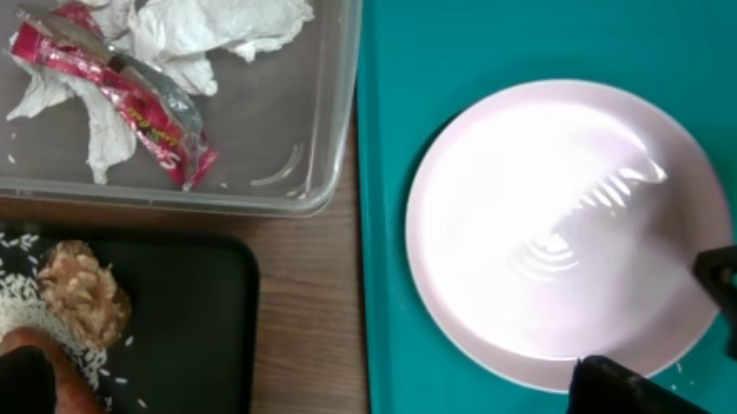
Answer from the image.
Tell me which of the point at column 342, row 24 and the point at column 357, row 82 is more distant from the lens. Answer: the point at column 357, row 82
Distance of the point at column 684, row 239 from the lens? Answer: 37.9 cm
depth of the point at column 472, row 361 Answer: 35.8 cm
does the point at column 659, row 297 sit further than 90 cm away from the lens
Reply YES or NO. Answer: NO
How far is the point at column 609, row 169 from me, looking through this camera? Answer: 37.5 cm
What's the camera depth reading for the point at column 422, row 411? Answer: 35.1 cm
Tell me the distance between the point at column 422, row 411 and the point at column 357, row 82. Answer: 21.3 cm
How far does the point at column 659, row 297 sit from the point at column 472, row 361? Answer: 13.0 cm
